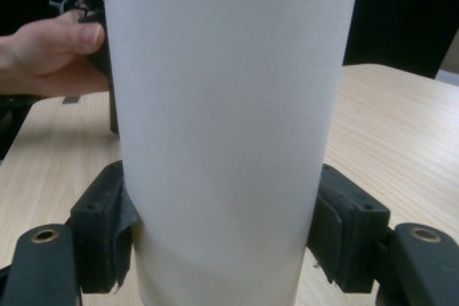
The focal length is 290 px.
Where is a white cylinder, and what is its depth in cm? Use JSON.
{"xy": [226, 64], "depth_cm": 4.8}
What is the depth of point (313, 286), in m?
0.152
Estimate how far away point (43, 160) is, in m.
0.270
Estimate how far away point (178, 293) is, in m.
0.073
